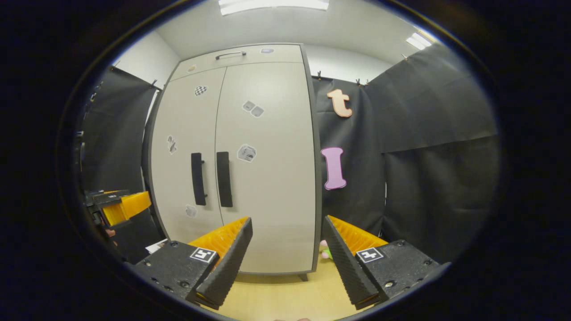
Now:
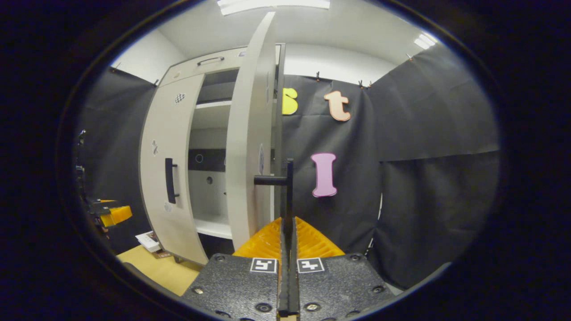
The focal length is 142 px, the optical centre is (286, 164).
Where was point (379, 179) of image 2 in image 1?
[382, 169]
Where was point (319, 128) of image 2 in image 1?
[325, 124]
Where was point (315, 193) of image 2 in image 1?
[327, 186]
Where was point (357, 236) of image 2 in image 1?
[369, 226]
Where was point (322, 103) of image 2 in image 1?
[325, 100]
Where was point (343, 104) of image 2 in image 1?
[345, 101]
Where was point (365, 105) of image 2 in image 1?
[364, 102]
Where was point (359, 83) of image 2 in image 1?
[357, 81]
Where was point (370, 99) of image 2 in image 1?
[368, 96]
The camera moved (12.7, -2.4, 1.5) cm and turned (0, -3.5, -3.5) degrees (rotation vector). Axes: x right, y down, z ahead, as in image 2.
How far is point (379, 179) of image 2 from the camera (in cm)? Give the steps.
Same point in image 1: (382, 169)
Lens distortion: too large to triangulate
Estimated depth: about 86.3 cm
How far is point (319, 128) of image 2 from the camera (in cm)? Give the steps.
Same point in image 1: (325, 124)
Lens distortion: too large to triangulate
Estimated depth: about 89.4 cm
